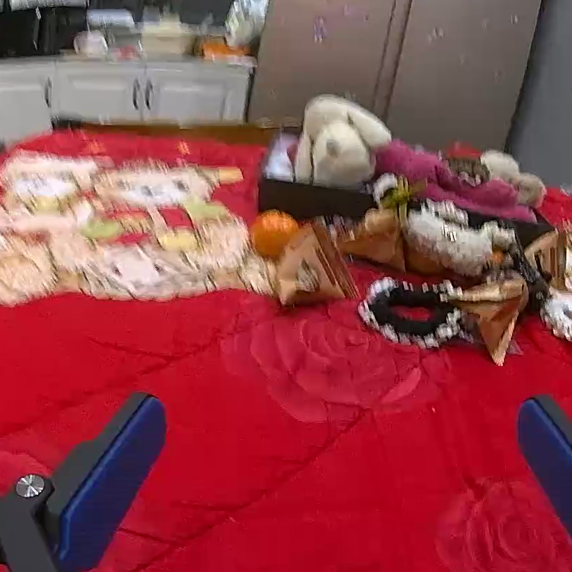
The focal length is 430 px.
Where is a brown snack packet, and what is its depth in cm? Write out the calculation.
Pixel: (312, 268)
Edge pixels: (307, 222), (317, 301)
Size in the image = √((317 − 307)² + (301 − 222)²) = 80 px
Actual size ≈ 5.3 cm
Distance from the camera = focal length × actual size / size in the image = 430 × 5.3 / 80 = 28.5 cm
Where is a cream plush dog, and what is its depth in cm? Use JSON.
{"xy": [339, 137], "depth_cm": 39.8}
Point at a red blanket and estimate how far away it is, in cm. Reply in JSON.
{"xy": [339, 517], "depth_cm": 15.5}
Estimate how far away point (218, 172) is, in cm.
47.6
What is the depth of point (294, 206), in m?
0.39
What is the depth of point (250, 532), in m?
0.14
